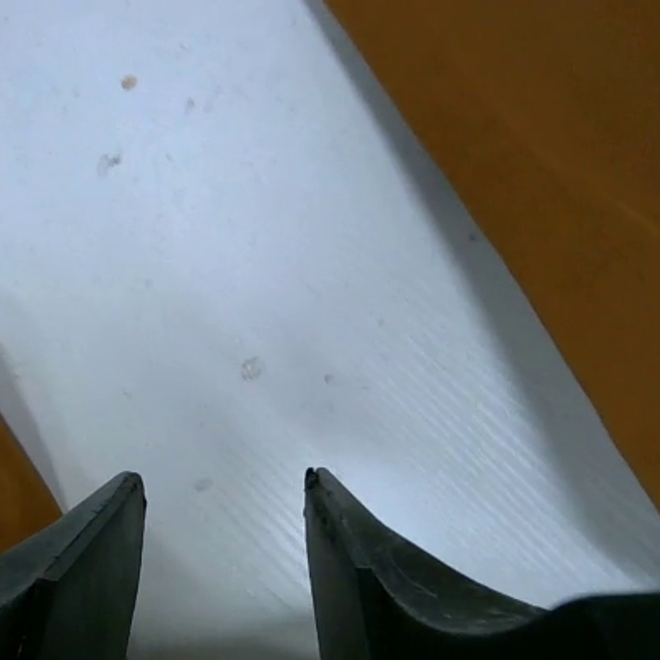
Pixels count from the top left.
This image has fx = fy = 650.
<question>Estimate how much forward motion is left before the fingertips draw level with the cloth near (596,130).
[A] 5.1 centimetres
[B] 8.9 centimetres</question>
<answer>[B] 8.9 centimetres</answer>
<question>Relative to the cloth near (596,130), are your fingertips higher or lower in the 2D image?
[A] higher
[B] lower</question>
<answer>[B] lower</answer>
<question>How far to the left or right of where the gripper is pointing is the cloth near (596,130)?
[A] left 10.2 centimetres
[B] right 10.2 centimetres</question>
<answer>[B] right 10.2 centimetres</answer>
